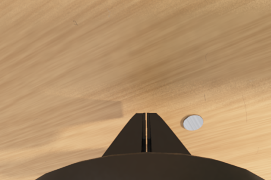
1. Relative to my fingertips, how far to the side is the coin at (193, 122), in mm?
46 millimeters to the right
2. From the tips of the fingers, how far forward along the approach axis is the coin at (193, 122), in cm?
1.7 centimeters
